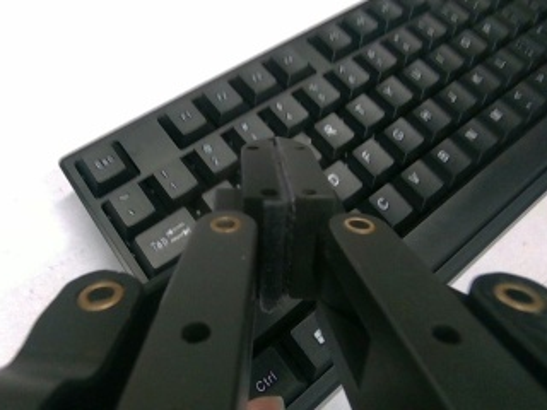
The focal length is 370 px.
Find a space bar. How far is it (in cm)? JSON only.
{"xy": [450, 226], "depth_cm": 14.3}
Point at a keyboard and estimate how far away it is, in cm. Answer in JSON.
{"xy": [438, 96], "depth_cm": 16.9}
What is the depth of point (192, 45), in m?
0.200
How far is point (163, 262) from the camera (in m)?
0.127
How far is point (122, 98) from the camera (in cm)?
18.2
